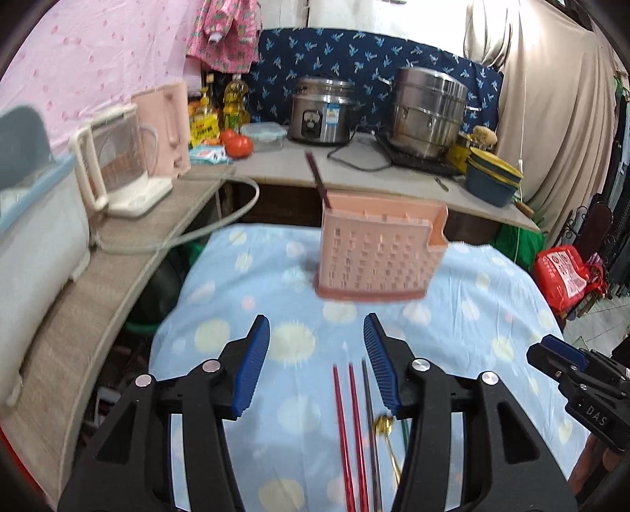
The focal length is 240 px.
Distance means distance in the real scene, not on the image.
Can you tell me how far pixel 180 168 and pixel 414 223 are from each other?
553 millimetres

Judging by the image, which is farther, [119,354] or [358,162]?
[358,162]

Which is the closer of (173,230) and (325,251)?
(325,251)

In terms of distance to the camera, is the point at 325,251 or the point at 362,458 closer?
the point at 362,458

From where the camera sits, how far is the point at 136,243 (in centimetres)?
32.9

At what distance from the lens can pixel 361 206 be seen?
332 millimetres

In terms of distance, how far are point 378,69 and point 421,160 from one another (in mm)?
514

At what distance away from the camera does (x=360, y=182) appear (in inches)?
24.73

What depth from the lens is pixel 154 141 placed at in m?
0.419

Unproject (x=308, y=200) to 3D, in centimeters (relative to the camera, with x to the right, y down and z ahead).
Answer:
(-2.4, -17.9, 77.2)

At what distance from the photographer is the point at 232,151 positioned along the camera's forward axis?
665 millimetres

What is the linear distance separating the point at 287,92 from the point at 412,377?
3.955ft

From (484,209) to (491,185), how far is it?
0.327ft

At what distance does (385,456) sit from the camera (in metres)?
0.191

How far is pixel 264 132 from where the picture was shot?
720mm

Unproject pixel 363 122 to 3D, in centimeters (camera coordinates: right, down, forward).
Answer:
(23.2, -64.8, 104.0)

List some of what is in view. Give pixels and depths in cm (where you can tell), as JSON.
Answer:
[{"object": "red bag", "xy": [562, 275]}, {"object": "steamer pot", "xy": [429, 110], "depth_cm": 61.8}, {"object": "dark red chopstick", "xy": [316, 177]}, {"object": "gold spoon", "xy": [384, 423], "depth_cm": 21.4}, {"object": "rice cooker", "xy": [320, 110], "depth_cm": 73.4}, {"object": "kettle", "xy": [117, 173], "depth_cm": 34.3}]

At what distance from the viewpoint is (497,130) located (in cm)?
79.2
